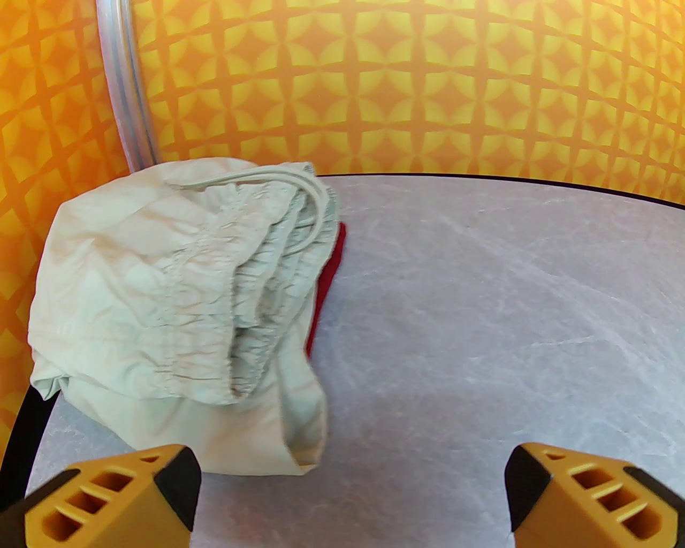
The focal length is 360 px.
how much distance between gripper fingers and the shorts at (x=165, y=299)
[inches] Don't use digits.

five inches

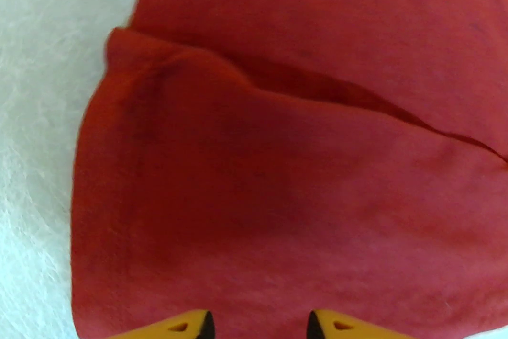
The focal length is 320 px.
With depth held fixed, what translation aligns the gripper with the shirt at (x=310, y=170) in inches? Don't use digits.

right by one inch and up by one inch

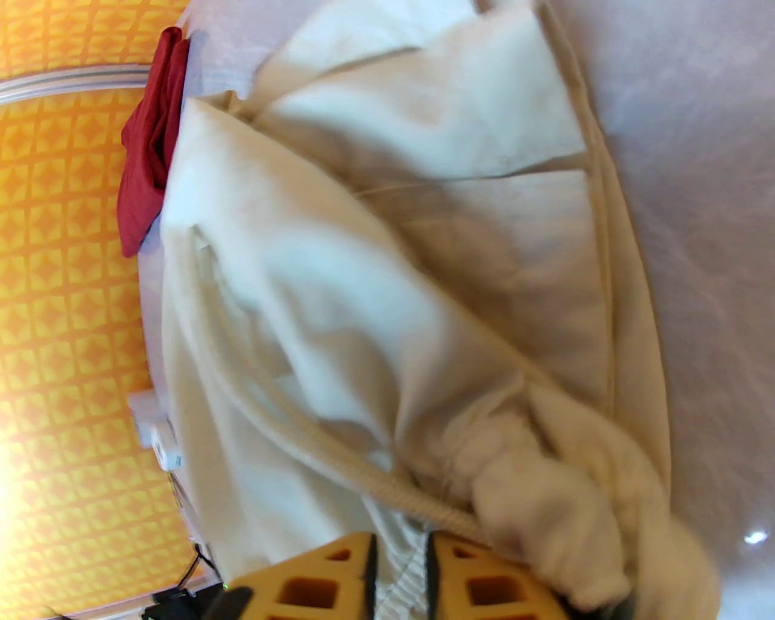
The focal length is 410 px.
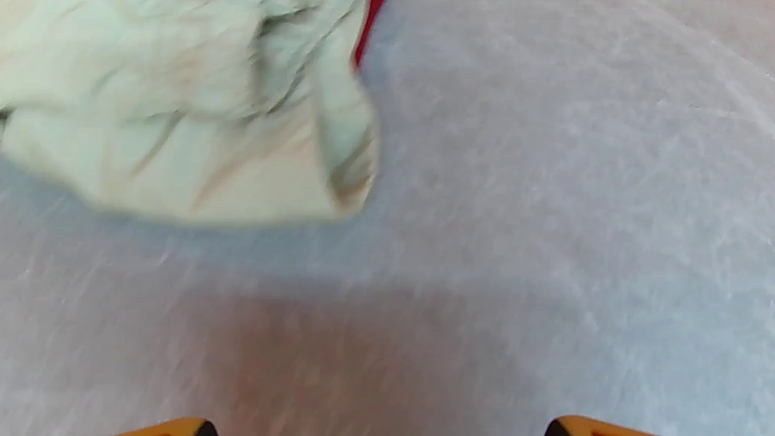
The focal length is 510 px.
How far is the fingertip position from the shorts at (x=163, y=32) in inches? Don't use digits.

six inches

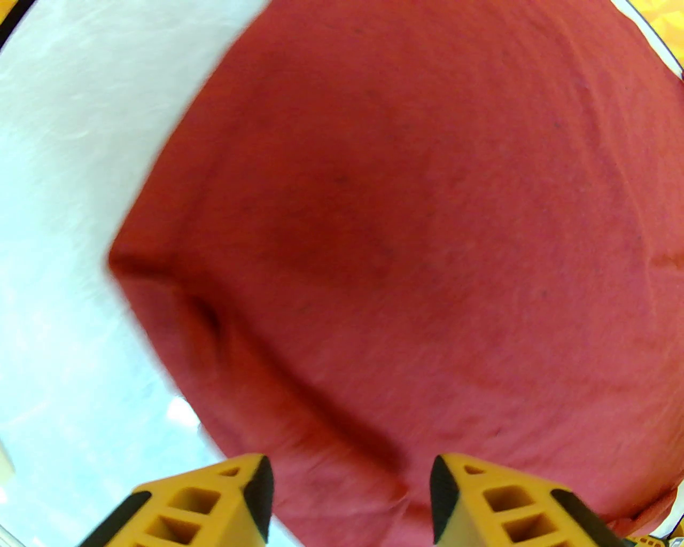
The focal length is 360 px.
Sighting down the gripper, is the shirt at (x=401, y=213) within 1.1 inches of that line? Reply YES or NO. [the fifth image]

NO

